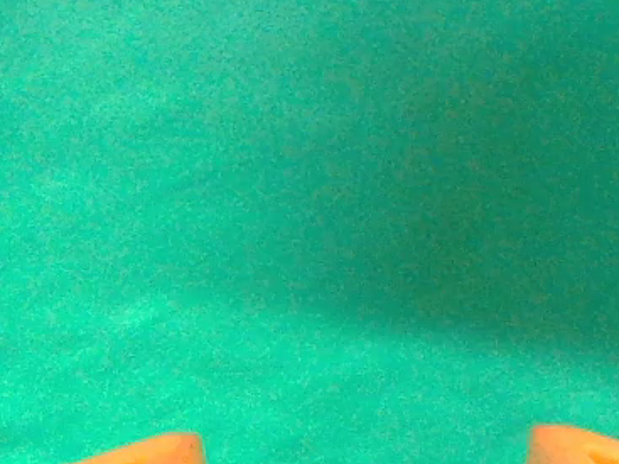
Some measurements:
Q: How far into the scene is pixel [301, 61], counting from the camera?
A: It's roughly 18.1 cm from the lens.
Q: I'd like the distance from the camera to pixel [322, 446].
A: 16.3 cm.
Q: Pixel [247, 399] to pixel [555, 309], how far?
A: Straight line: 7.9 cm.
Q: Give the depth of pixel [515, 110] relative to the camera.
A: It's roughly 17.0 cm from the lens.
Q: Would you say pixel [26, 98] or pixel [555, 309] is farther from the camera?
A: Farther: pixel [26, 98]
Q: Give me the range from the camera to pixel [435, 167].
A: I'd say 17.1 cm.
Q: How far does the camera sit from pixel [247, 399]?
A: Close to 16.8 cm.
